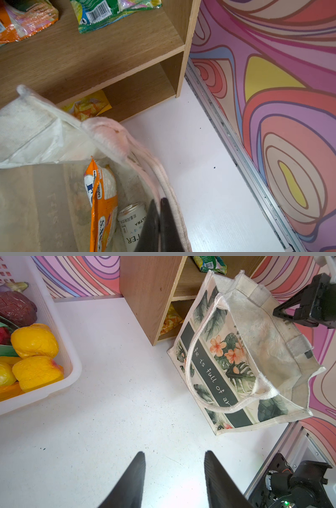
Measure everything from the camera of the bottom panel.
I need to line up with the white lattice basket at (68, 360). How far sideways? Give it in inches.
Just about 8.0 inches left.
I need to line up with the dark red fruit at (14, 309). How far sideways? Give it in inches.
Just about 13.5 inches left.
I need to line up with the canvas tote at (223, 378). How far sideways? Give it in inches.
Just about 4.3 inches right.
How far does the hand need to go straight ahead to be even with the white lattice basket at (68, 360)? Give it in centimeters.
20.1 centimeters from the fingertips.
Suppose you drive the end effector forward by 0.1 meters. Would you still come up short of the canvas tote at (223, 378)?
yes
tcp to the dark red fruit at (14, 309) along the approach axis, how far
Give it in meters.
Still 0.276 meters.
